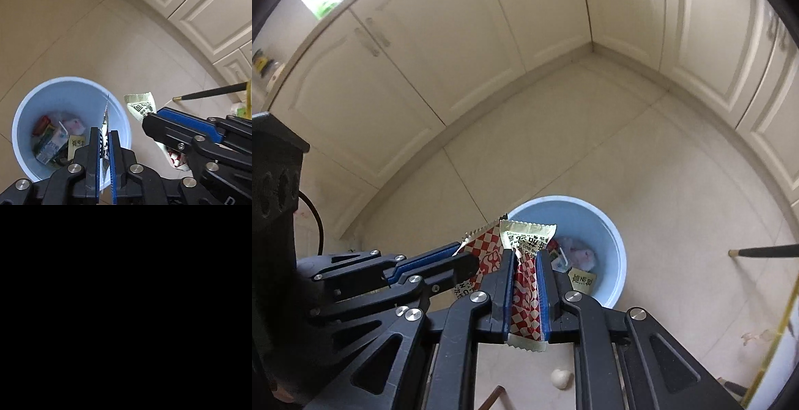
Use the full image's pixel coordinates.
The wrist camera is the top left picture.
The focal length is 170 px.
the depth at pixel (x=59, y=45) in centimetres?
Answer:
67.0
the depth at the tiled kitchen floor near (x=36, y=41) in centimetres?
Answer:
62.4
the depth at pixel (x=1, y=135) in centimetres?
Answer:
47.1
the depth at pixel (x=119, y=174) in centimetres?
Answer:
7.8
the depth at pixel (x=210, y=131) in centimetres?
Answer:
13.0
the depth at pixel (x=9, y=136) in centimetres?
Answer:
48.3
i need the depth for pixel (x=116, y=74)
(in centimetres)
Answer:
75.8
What is the distance between the camera and pixel (x=121, y=46) in centimetres?
Answer:
82.0
